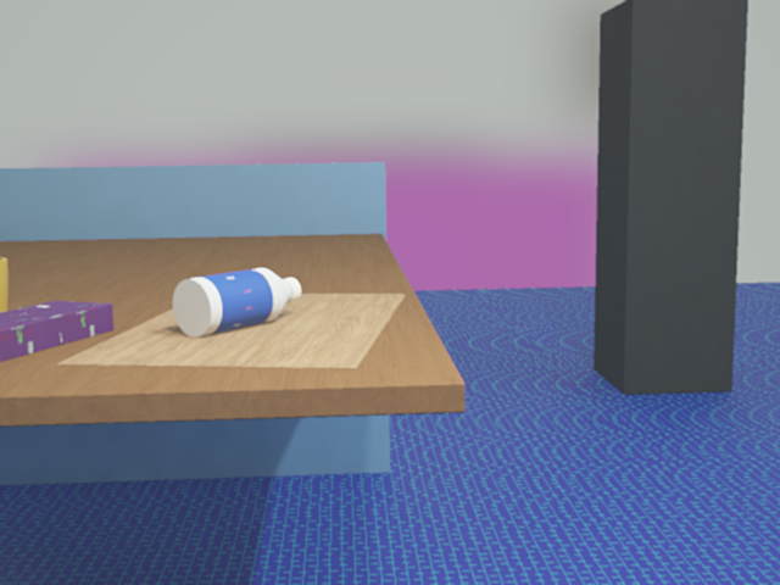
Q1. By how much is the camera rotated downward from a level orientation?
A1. 9°.

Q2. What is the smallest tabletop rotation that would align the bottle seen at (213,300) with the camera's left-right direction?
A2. 52°.

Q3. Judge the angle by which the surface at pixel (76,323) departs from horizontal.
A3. 90°.

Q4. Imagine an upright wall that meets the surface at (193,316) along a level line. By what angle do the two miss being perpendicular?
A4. 90°.

